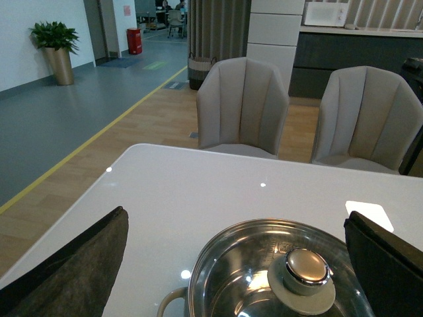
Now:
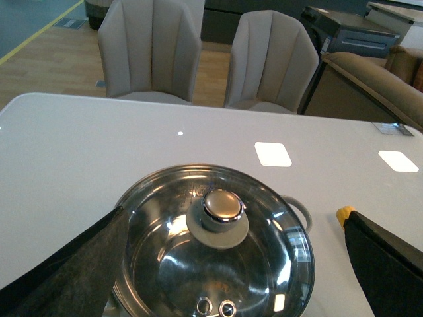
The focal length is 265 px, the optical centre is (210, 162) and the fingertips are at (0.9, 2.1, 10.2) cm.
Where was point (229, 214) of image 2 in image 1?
[313, 277]
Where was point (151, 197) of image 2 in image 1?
[234, 246]
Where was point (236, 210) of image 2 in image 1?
[322, 274]
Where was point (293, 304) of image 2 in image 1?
out of view
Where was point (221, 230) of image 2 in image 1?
[304, 293]
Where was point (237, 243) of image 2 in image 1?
[322, 311]
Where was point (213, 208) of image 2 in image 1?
[296, 268]
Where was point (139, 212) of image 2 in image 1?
[222, 260]
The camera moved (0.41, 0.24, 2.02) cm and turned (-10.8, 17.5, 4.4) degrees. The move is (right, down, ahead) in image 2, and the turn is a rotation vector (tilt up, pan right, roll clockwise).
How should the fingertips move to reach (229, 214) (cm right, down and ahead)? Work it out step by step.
Match in image 1: (313, 277)
Lens distortion: small
Without the rotation = (313, 277) rotated by (10.8, -17.5, -4.4) degrees = (230, 212)
Shift in y = 212 − 214 = -2 px, too small to triangulate
Depth by eye ≈ 26.9 cm
Right of the camera = (x − centre x) × depth ÷ focal length = (229 − 210) × 26.9 ÷ 265 = 1.9 cm
Down from the camera = (y − centre y) × depth ÷ focal length = (214 − 162) × 26.9 ÷ 265 = 5.3 cm
Offset = (right, down, depth) − fingertips = (1.9, 5.3, 26.9) − (0.9, 2.1, 10.2) = (1.0, 3.2, 16.7) cm
Would the fingertips close on that exact spot? no
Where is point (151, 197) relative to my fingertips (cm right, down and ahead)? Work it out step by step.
Match in image 1: (234, 246)
Lens distortion: small
Without the rotation = (234, 246) rotated by (10.8, -17.5, -4.4) degrees = (157, 195)
Shift in x = 157 − 151 = 6 px, too small to triangulate
Depth by eye ≈ 35.1 cm
Right of the camera = (x − centre x) × depth ÷ focal length = (151 − 210) × 35.1 ÷ 265 = -7.8 cm
Down from the camera = (y − centre y) × depth ÷ focal length = (197 − 162) × 35.1 ÷ 265 = 4.6 cm
Offset = (right, down, depth) − fingertips = (-7.8, 4.6, 35.1) − (0.9, 2.1, 10.2) = (-8.7, 2.5, 24.9) cm
Would the fingertips close on that exact spot? no
